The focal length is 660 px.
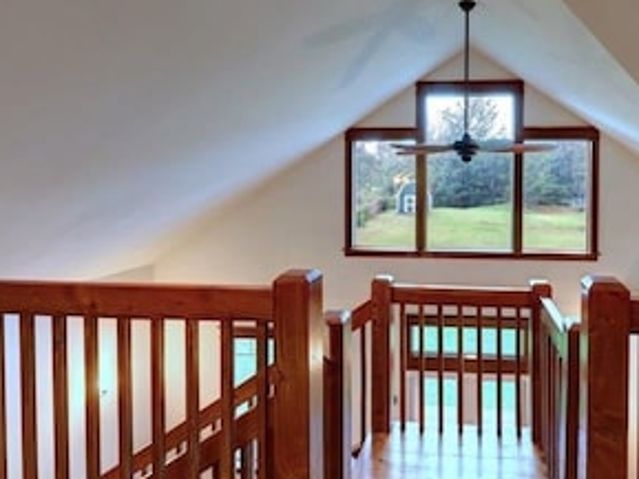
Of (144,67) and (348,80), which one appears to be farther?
(348,80)

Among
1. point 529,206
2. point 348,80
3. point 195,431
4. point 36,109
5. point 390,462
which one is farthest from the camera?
point 529,206

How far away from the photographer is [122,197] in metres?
4.68

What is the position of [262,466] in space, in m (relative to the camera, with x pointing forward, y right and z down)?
(2.16, -0.16, 0.70)

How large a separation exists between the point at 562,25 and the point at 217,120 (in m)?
2.14

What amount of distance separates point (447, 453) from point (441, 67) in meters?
3.83

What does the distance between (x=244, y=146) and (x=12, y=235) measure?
1.60 metres

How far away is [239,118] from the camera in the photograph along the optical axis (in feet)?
14.2

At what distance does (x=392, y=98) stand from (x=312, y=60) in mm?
2563

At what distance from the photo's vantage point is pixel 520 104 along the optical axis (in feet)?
20.3

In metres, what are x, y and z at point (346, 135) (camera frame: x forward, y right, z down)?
(6.71, 0.30, -1.07)

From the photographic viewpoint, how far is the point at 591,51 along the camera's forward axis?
3.42 meters

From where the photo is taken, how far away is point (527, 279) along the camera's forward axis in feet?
20.9

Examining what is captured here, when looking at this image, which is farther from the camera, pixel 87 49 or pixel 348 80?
pixel 348 80

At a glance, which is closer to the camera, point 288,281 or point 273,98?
point 288,281

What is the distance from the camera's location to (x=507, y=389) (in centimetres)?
662

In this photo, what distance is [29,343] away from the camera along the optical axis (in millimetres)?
2303

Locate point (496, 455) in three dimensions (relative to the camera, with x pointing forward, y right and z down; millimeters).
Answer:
(3810, 1048, 1257)

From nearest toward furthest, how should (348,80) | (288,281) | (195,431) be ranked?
(288,281) < (195,431) < (348,80)

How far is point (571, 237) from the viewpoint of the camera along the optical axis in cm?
631

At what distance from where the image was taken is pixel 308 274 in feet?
6.57

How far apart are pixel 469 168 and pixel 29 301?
497 centimetres

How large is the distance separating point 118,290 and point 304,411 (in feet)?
2.29
